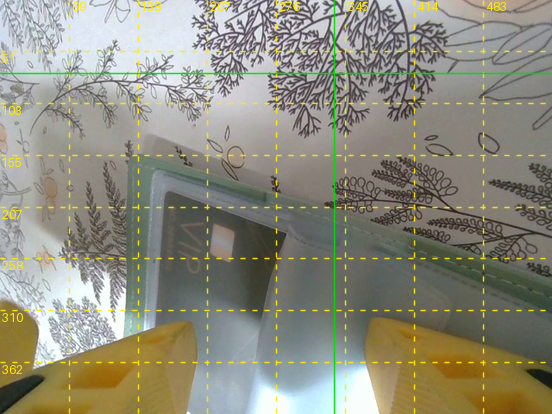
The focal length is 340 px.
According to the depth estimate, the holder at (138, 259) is 13.2 centimetres from the camera.
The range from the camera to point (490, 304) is 7.6 centimetres.
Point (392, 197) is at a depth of 8.9 centimetres.
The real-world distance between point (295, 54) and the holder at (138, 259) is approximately 9.5 centimetres.
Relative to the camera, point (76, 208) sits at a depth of 16.8 centimetres.
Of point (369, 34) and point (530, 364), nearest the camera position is point (530, 364).
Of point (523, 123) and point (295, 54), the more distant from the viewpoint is point (295, 54).
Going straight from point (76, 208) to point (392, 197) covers 15.3 centimetres.
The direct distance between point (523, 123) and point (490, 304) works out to 4.1 centimetres.
